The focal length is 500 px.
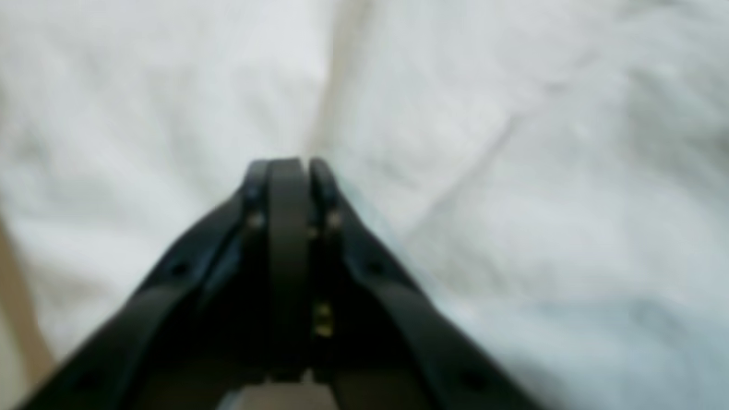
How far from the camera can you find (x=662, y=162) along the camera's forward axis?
0.17 meters

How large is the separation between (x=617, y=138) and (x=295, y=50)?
105 millimetres

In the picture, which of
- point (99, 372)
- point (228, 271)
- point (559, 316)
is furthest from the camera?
point (559, 316)

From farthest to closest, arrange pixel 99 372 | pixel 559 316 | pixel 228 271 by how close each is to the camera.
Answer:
pixel 559 316, pixel 228 271, pixel 99 372

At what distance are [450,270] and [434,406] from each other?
8.5 cm

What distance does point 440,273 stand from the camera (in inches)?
5.71

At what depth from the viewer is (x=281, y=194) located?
0.344 ft

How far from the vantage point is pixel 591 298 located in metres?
0.15

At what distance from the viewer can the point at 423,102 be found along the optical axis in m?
0.17

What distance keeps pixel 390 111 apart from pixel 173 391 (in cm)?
11.7

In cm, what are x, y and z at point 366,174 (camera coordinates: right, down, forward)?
(0.0, -0.9, 15.8)

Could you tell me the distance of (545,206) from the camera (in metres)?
0.15

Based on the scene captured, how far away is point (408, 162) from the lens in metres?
0.16

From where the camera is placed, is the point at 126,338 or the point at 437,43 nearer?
the point at 126,338

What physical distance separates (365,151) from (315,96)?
0.03m

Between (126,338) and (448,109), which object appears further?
(448,109)

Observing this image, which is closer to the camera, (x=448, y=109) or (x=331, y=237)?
(x=331, y=237)

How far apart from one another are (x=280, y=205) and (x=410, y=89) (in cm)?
8.3

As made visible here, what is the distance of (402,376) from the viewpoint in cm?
7.1

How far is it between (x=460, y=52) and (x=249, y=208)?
0.355 ft

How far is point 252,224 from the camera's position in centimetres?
9.8

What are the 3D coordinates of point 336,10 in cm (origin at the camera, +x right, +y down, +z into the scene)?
(-1.1, -6.9, 18.0)

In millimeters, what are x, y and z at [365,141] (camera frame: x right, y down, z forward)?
(0, -20, 161)
